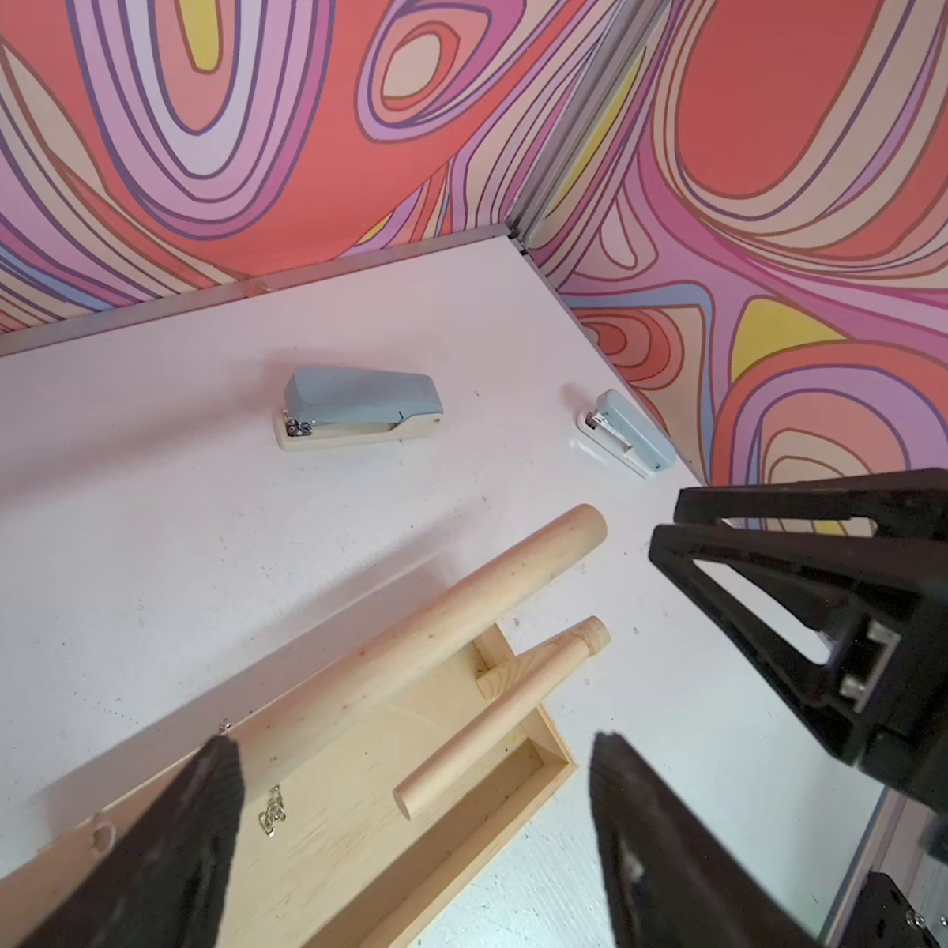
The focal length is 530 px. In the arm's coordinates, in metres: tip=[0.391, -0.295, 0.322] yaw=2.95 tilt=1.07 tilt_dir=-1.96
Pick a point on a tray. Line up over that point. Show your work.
Tray: at (349, 844)
Going straight down, the gripper lands at: (245, 809)
Gap right in the picture ≈ 0.070 m
Gap up in the picture ≈ -0.017 m
Picture right, in the arm's axes = (cos(yaw), sin(yaw)) = (cos(2.95), sin(2.95)) = (-0.982, 0.190)
Picture up, in the arm's axes = (-sin(yaw), cos(yaw)) = (-0.190, -0.982)
Move = gap right × picture right + gap up × picture up = 0.070 × (-0.982, 0.190) + (-0.017) × (-0.190, -0.982) = (-0.066, 0.030) m
New position = tip + move = (0.391, -0.295) + (-0.066, 0.030) = (0.325, -0.265) m
Distance to move = √((-0.066)² + 0.030²) = 0.072 m
Lined up before the move (within 0.02 m)? 0.072 ≥ 0.02, so no
